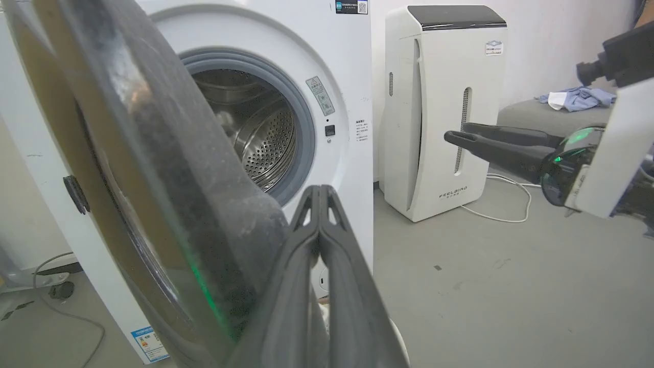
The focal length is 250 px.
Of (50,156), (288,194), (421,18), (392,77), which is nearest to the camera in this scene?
(50,156)

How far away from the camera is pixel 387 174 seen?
3.522ft

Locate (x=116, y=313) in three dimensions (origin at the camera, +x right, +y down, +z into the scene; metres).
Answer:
(-0.427, 0.281, 0.497)

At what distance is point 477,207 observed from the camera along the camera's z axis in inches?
39.84

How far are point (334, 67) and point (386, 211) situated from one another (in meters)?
0.719

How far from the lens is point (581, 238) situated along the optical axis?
795 mm

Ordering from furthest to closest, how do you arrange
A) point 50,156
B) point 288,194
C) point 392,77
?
point 392,77
point 288,194
point 50,156

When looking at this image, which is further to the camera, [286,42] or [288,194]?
[288,194]

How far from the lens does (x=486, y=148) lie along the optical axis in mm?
202

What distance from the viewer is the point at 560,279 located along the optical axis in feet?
2.197

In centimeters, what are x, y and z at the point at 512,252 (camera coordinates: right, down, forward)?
(60.6, 24.0, 77.9)

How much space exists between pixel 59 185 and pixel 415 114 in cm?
87.9

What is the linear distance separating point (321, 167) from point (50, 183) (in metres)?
0.461

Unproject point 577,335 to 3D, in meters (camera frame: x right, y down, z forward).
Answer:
(0.585, 0.363, 0.528)

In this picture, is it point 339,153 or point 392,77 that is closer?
point 339,153

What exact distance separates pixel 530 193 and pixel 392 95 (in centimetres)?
77.1

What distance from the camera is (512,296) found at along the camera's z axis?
643mm

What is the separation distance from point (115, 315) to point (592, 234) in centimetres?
139.5

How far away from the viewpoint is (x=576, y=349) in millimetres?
503

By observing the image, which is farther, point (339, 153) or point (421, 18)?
point (421, 18)

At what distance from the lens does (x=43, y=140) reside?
349mm

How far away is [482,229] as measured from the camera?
2.929ft

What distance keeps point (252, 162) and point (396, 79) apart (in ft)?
1.993
